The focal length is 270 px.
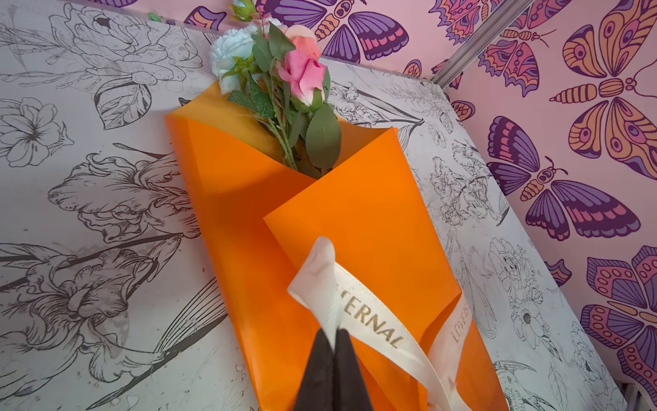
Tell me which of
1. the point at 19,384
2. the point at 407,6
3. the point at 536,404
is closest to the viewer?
the point at 19,384

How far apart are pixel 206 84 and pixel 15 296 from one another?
10.04 inches

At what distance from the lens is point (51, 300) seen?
196 mm

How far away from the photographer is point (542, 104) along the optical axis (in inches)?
22.87

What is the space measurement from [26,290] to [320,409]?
24.2cm

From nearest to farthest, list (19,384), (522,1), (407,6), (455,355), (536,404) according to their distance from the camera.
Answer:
(19,384) → (455,355) → (536,404) → (407,6) → (522,1)

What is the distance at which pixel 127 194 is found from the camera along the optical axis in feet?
0.805

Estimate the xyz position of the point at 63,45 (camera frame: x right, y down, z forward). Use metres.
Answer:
(-0.269, -0.152, 0.270)

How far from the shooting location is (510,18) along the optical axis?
59.6 centimetres

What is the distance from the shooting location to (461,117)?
72.7cm

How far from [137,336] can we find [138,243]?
68mm

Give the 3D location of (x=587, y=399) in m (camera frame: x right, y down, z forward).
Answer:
(0.414, 0.288, 0.445)

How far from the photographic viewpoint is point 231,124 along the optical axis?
320 mm

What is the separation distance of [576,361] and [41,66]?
2.686 feet

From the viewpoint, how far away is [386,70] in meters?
0.639

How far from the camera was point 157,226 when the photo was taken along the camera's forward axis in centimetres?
24.6

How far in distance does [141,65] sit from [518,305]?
24.95 inches

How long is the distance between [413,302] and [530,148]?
573 millimetres

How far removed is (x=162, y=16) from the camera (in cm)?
36.9

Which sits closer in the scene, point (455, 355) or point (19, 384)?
point (19, 384)

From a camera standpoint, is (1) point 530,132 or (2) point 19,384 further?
(1) point 530,132

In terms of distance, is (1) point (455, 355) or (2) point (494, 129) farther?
(2) point (494, 129)

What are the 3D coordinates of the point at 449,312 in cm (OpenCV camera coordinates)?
(11.4, 9.4, 25.9)
